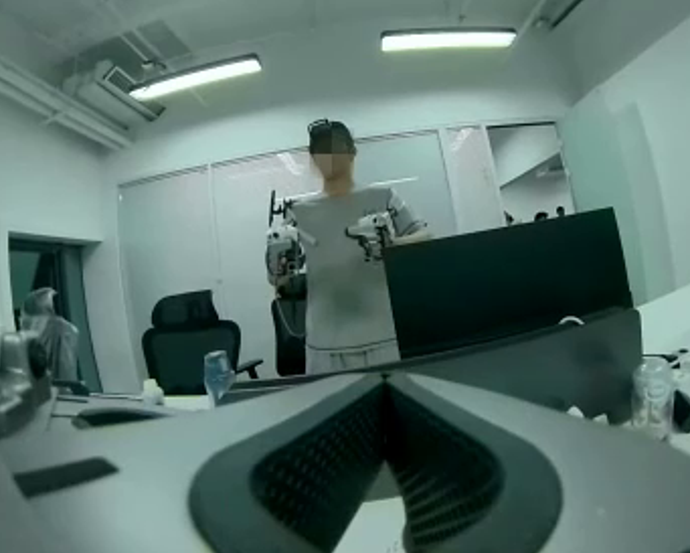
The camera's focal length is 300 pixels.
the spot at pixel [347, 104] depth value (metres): 2.70
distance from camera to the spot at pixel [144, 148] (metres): 2.96
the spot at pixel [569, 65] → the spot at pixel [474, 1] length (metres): 1.37
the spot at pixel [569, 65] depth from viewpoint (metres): 2.37
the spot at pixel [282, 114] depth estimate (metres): 2.77
